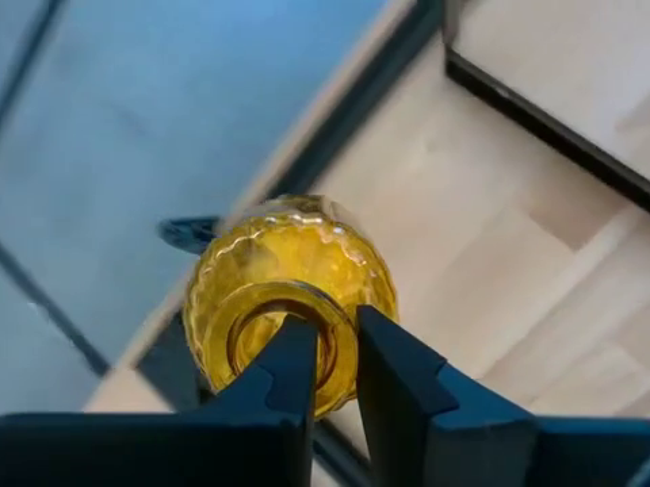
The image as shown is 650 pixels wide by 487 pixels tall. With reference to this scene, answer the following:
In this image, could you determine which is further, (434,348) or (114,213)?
(114,213)

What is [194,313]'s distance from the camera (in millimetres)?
108

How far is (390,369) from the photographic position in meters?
0.076

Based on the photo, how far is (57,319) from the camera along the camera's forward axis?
4.314ft

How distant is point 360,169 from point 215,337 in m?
0.209

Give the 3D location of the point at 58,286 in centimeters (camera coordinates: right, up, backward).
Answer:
(-83.8, -13.4, -131.1)

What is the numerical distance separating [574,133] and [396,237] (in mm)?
112

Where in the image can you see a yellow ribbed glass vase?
(287, 292)

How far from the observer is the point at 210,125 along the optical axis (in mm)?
1126

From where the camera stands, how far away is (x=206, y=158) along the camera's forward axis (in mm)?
1136

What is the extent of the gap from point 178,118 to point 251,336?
45.94 inches

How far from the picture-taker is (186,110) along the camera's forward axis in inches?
44.76

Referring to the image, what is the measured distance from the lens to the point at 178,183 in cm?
116.1

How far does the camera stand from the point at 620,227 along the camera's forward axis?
0.256 m

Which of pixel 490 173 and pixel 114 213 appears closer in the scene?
pixel 490 173

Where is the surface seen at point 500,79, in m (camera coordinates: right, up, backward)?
(0.086, 0.081, -0.224)

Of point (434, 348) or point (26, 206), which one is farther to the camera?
point (26, 206)

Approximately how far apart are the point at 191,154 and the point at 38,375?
0.940 metres
